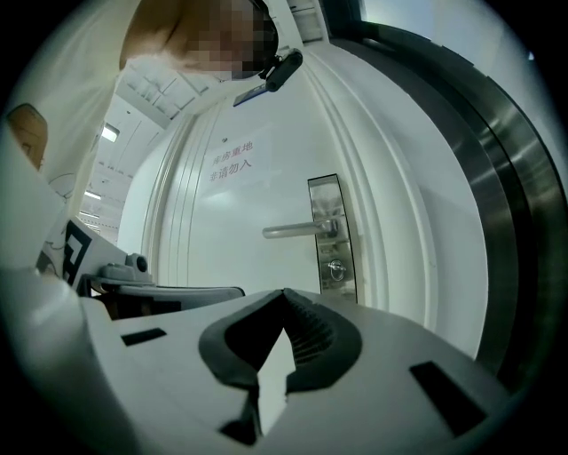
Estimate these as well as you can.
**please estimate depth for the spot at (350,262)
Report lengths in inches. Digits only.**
9.1

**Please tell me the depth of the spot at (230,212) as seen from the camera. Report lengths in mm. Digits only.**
375

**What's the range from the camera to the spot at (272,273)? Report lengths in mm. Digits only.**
291

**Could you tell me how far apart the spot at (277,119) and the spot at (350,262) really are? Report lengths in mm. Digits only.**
505

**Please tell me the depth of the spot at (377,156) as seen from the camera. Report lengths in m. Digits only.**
0.218

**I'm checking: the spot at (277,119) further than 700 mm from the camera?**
no

